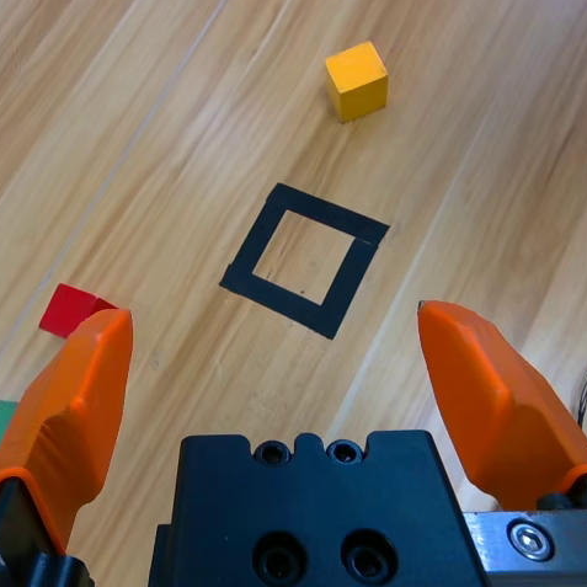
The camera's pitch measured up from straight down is 19 degrees.
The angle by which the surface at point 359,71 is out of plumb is 90 degrees.
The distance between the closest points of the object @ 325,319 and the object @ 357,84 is 6.8 centimetres.
